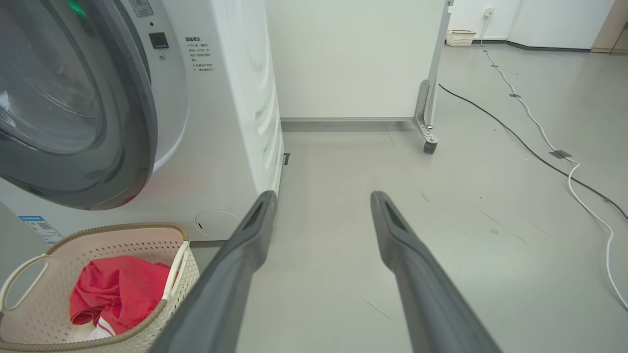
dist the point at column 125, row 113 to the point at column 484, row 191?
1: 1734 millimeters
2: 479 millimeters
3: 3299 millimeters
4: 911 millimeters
4: 911 millimeters
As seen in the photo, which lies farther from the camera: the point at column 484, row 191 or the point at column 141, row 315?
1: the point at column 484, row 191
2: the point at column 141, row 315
1: the point at column 484, row 191
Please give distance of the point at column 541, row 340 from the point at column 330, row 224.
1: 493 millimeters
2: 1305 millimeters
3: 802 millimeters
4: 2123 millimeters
1: 493 millimeters
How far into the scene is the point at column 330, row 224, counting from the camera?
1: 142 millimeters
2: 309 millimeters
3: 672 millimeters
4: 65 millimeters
3: 672 millimeters
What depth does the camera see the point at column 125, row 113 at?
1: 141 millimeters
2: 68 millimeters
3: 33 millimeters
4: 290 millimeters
4: 290 millimeters
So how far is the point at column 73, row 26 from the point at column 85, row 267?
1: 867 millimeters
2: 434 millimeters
2: 434 millimeters
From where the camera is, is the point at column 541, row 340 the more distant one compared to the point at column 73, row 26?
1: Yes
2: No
1: Yes
